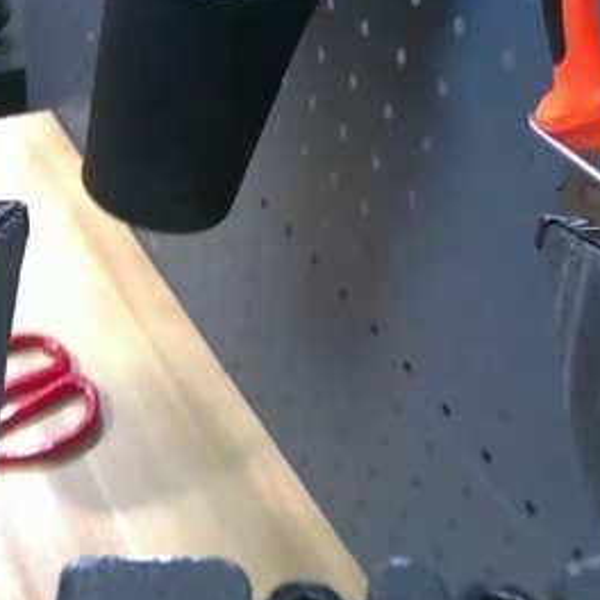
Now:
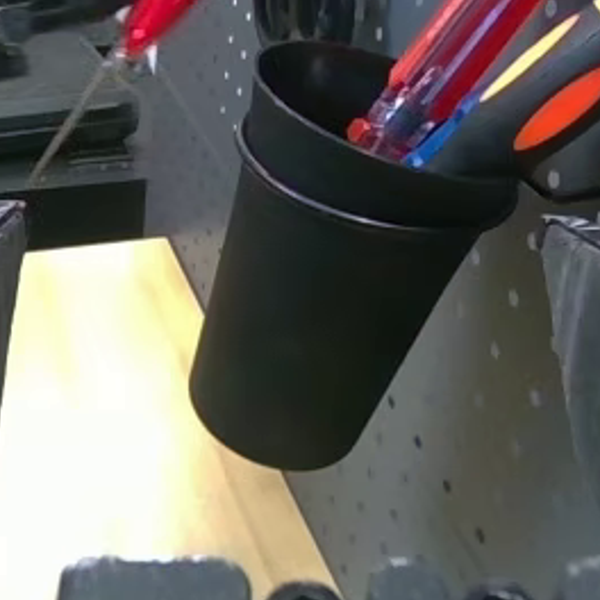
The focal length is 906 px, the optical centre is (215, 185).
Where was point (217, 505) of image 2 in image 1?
[120, 329]
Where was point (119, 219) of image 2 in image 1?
[1, 101]
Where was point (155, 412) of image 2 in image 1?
[56, 259]
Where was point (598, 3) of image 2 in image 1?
out of view
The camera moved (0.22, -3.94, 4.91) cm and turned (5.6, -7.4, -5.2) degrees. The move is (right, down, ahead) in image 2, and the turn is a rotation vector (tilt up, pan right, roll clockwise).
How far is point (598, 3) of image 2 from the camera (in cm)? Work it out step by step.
Match in image 1: out of view, so can't triangulate
Estimated depth ~ 22.1 cm
